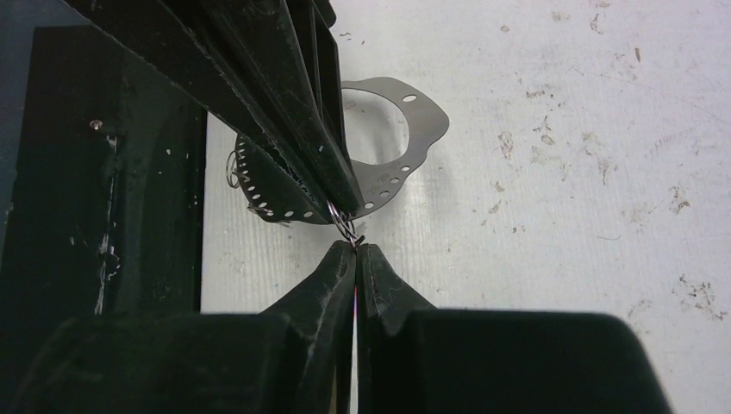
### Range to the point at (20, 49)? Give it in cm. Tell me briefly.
The distance from the camera to the point at (20, 49) is 29cm.

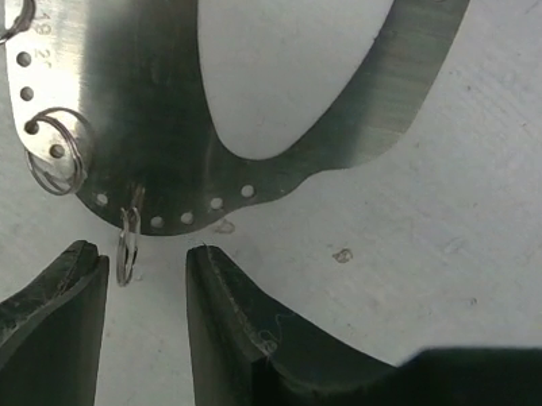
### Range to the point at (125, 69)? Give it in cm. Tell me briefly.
The distance from the camera to the point at (125, 69) is 16cm.

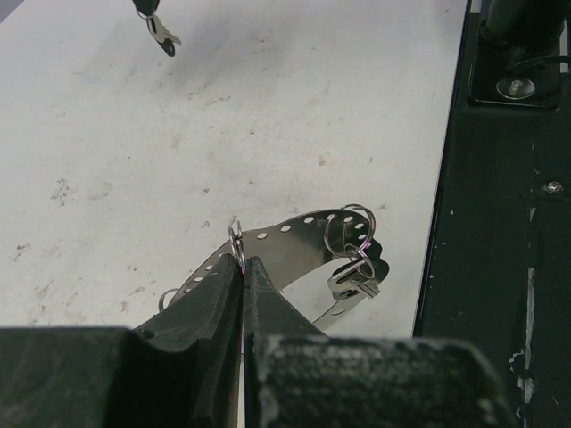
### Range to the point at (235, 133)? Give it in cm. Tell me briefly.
The distance from the camera to the point at (235, 133) is 39cm.

